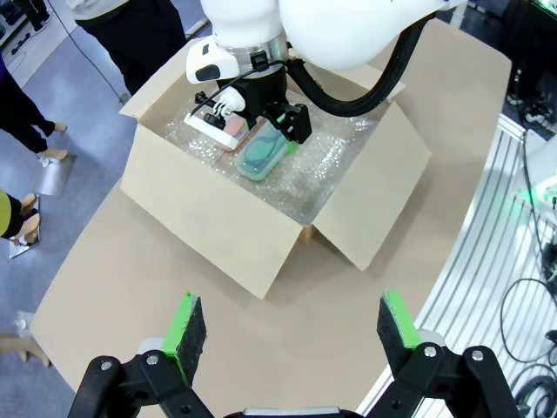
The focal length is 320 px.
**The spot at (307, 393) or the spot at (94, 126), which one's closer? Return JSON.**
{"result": "spot at (307, 393)"}

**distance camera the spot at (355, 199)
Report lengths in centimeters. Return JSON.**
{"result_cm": 42.9}

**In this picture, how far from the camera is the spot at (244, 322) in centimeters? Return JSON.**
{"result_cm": 47.4}

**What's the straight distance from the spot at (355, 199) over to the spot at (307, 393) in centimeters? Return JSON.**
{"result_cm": 30.0}

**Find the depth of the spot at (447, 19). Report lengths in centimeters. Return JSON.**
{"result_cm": 187.2}

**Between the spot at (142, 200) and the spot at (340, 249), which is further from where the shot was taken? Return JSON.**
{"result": "spot at (142, 200)"}

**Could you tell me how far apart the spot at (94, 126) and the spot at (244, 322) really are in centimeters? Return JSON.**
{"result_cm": 196.8}

